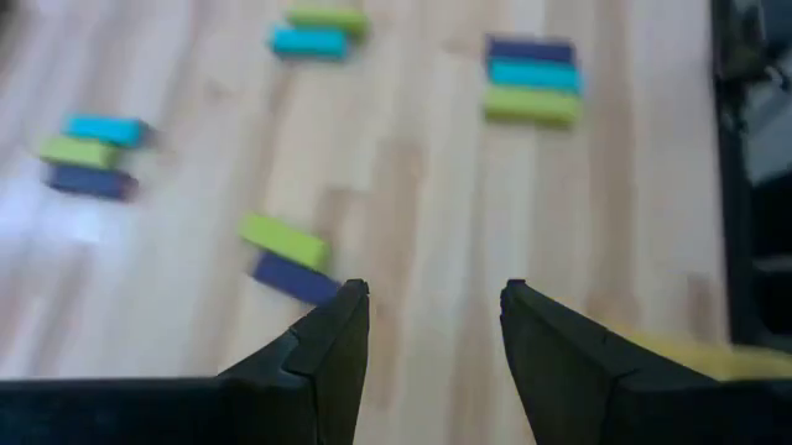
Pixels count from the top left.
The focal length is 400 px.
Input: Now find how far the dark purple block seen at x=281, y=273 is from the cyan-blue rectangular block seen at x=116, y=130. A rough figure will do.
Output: 221mm
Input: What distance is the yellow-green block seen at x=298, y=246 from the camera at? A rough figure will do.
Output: 324mm
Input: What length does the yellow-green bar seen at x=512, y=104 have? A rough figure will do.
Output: 78mm
